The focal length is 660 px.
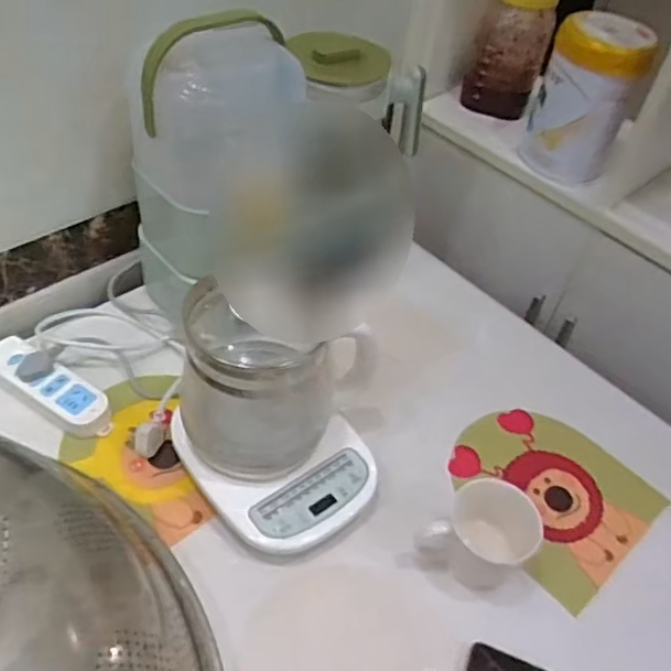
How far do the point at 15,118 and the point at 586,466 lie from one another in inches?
29.85

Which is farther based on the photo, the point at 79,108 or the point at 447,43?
the point at 447,43

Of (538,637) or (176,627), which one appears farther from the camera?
(538,637)

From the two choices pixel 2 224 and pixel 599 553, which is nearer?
pixel 599 553

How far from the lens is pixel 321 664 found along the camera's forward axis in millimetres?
583

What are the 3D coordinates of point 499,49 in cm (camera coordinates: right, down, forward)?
(25.1, -43.8, 101.2)

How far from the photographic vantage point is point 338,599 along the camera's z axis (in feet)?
2.012

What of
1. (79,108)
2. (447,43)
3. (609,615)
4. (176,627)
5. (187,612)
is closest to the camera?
(176,627)

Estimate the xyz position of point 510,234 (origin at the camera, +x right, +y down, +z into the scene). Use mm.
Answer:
(273, -158, 1028)

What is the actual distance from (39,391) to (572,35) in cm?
79.7

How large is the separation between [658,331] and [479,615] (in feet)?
1.702

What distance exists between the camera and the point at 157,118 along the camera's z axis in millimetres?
654

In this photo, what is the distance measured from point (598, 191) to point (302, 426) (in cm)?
56.4

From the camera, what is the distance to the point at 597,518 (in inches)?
28.24

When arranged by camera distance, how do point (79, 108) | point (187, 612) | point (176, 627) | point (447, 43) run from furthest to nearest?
point (447, 43), point (79, 108), point (187, 612), point (176, 627)

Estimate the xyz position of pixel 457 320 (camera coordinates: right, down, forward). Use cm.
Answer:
(18.6, -2.3, 100.5)

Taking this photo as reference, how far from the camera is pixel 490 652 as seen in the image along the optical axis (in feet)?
1.945

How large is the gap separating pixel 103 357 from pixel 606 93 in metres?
0.718

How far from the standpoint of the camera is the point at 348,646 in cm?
59.4

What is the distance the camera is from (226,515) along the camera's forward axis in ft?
2.116

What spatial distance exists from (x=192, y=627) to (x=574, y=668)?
1.199ft

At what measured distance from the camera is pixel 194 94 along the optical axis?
638 mm

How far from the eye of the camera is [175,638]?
51.2 centimetres
